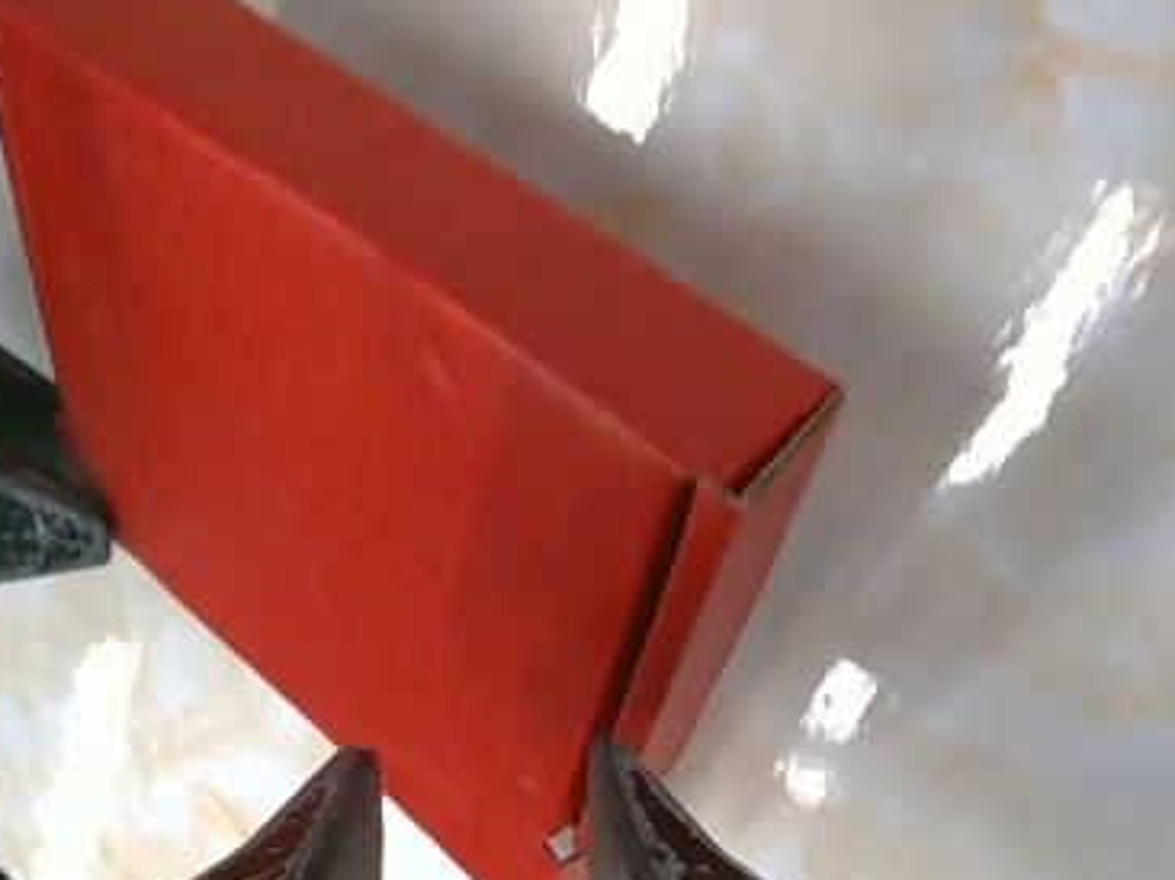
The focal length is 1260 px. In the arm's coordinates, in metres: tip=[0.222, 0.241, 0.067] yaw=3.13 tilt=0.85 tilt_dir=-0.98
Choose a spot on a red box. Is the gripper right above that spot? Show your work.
Red box: at (463, 470)
Where the gripper would land: (564, 732)
Error right in the picture: about -0.008 m
Error up in the picture: about 0.034 m
Picture right, in the arm's axes = (cos(yaw), sin(yaw)) = (cos(3.13), sin(3.13)) = (-1.000, 0.012)
Picture up, in the arm's axes = (-sin(yaw), cos(yaw)) = (-0.012, -1.000)
Move = error right * picture right + error up * picture up = -0.008 * (-1.000, 0.012) + 0.034 * (-0.012, -1.000) = (0.008, -0.034) m
Goal = tip + move = (0.222, 0.241) + (0.008, -0.034) = (0.230, 0.207) m
Length of the move = sqrt(0.008^2 + (-0.034)^2) = 0.035 m
Lined up (within 0.02 m)? 0.035 >= 0.02, so no
